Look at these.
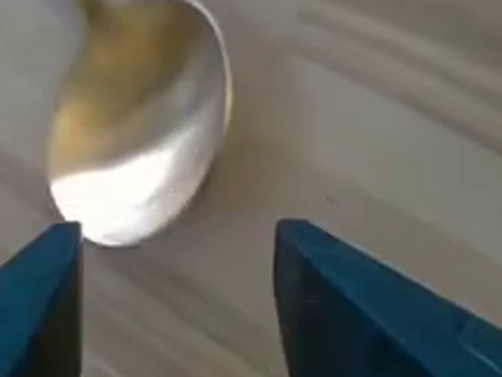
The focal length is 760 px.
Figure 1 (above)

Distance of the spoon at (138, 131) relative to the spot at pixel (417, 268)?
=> 6.1 centimetres
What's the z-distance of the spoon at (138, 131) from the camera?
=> 15.8 centimetres
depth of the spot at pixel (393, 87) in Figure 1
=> 14.0 centimetres
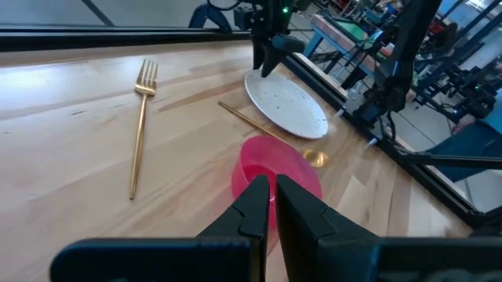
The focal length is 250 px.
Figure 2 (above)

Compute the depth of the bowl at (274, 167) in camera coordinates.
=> 37.6 centimetres
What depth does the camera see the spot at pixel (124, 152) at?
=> 27.8 centimetres
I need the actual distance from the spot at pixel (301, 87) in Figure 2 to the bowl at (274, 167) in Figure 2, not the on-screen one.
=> 35.6 centimetres
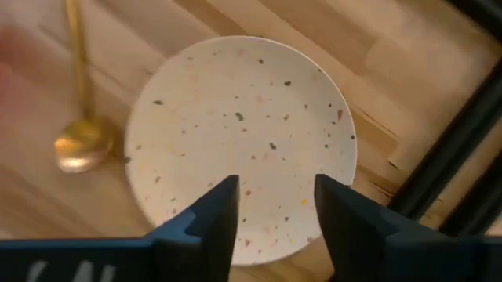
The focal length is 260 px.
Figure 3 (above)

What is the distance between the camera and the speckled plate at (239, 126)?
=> 22.6 centimetres
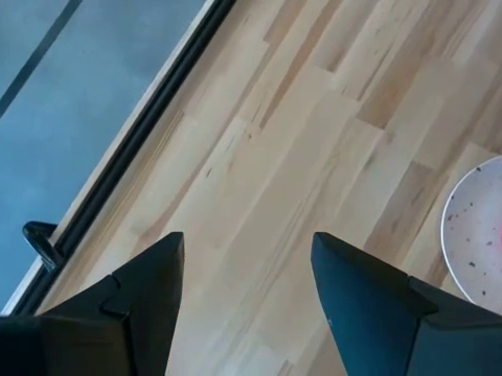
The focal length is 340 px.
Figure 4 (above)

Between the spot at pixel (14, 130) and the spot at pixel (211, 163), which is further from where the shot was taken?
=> the spot at pixel (14, 130)
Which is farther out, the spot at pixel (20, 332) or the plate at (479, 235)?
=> the plate at (479, 235)
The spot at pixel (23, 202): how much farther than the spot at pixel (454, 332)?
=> 142.9 centimetres
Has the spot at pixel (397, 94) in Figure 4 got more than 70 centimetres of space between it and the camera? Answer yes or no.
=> no
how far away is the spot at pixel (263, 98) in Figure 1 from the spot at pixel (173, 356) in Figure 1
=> 5.9 centimetres
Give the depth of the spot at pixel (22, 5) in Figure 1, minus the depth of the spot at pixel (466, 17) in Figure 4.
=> -29.3 centimetres
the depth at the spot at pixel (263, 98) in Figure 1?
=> 15.0 centimetres
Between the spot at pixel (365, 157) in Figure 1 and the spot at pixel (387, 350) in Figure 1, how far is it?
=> 7.1 centimetres
